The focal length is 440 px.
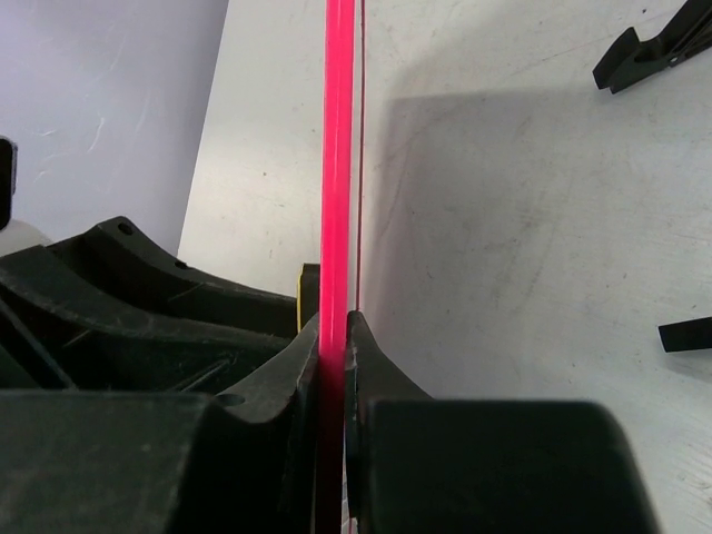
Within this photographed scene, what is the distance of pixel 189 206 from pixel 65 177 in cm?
18.5

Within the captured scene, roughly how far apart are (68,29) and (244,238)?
1.341ft

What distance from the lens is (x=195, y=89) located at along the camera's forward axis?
752 millimetres

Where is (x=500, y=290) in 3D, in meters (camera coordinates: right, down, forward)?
(0.097, 0.012, 0.295)

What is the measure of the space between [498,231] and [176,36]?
2.222 ft

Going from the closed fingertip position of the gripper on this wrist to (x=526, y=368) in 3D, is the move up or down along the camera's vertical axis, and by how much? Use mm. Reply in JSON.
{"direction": "down", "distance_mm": 44}

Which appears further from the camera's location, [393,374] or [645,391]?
[645,391]

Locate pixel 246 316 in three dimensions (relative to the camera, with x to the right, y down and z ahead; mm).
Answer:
(-52, 20, 205)

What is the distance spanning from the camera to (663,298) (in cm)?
22.4

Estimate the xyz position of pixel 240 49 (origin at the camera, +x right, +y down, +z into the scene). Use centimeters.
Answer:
(-17.5, -33.8, 65.3)

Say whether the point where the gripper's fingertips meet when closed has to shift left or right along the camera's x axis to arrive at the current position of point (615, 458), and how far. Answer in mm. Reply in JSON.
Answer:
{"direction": "right", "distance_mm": 26}

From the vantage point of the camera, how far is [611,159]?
25.0 cm

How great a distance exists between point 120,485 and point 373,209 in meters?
0.38

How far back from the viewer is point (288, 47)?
0.54m

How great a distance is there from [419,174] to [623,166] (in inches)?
6.04

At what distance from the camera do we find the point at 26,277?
15.1 centimetres

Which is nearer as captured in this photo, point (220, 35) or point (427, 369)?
point (427, 369)

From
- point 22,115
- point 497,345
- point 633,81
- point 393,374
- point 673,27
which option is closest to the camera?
point 393,374

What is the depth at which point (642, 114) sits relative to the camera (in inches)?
9.47

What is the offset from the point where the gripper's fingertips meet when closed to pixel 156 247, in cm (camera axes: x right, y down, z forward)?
(-9.2, -2.9, 6.4)

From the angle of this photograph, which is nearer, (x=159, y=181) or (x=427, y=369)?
(x=427, y=369)

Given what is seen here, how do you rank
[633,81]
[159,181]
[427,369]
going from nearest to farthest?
[633,81] → [427,369] → [159,181]

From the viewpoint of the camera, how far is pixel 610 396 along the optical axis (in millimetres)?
238

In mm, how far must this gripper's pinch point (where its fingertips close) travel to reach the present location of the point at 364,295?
246

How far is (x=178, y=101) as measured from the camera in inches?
29.16

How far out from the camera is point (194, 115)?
0.76m

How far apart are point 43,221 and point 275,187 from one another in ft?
1.33
